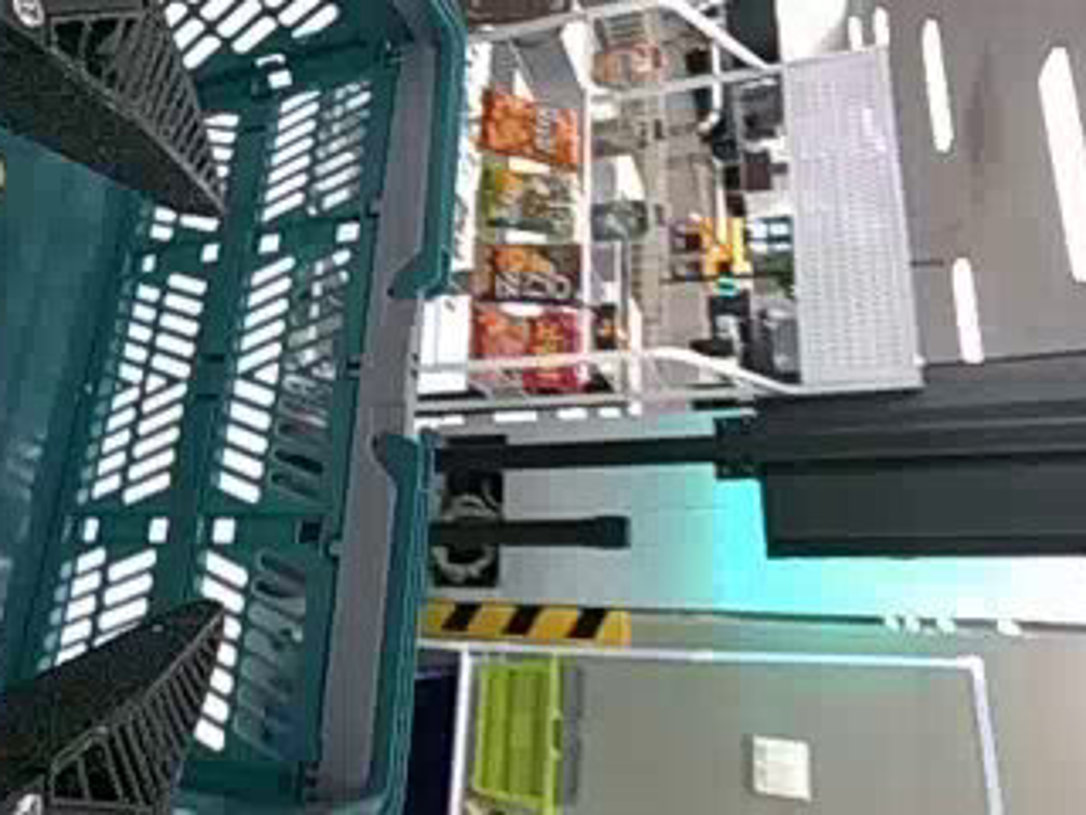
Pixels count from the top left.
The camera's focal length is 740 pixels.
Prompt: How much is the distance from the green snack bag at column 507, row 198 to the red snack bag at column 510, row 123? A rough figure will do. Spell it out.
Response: seven inches

